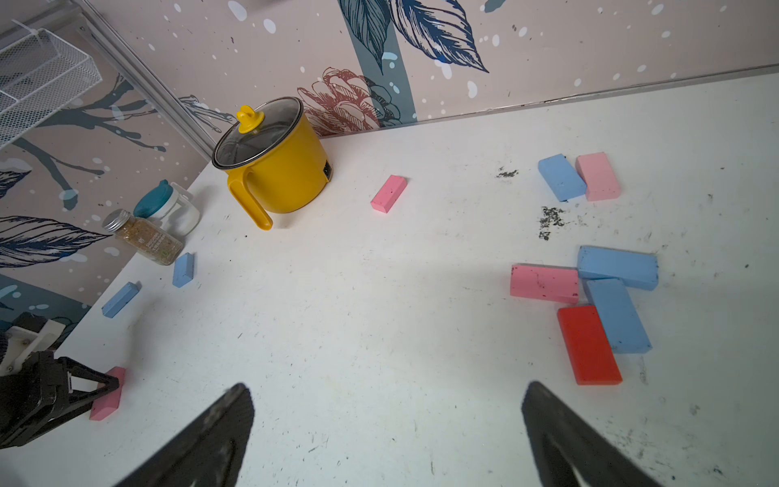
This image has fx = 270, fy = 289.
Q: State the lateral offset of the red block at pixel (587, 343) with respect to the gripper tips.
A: About 0.173 metres to the right, I think.
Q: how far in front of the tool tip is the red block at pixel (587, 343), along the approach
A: 0.115 metres from the fingertips.
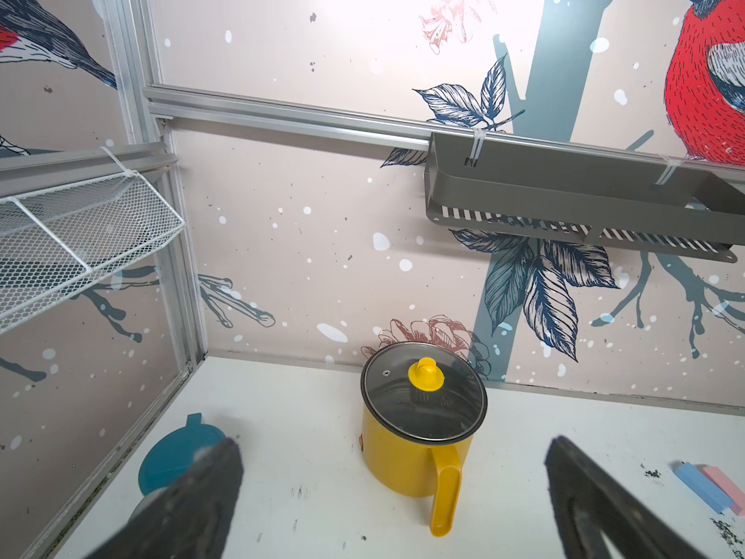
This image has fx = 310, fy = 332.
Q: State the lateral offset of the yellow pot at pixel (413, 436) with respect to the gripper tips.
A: About 0.025 metres to the right, I think.
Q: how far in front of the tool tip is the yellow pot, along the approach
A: 0.179 metres from the fingertips.
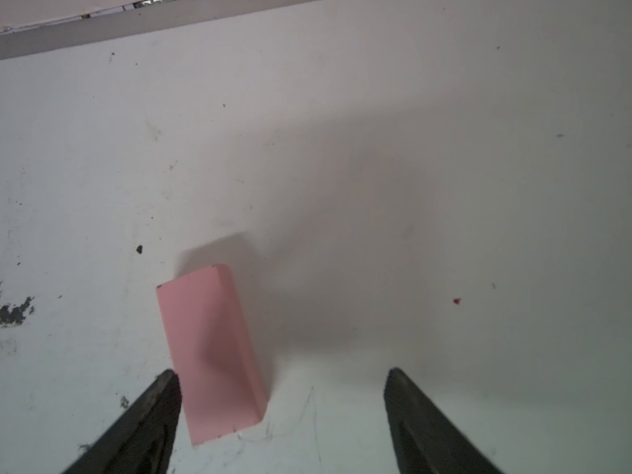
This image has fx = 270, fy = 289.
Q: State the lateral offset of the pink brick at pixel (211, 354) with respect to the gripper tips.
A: About 0.029 metres to the left, I think.
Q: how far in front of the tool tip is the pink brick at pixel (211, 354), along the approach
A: 0.014 metres from the fingertips.
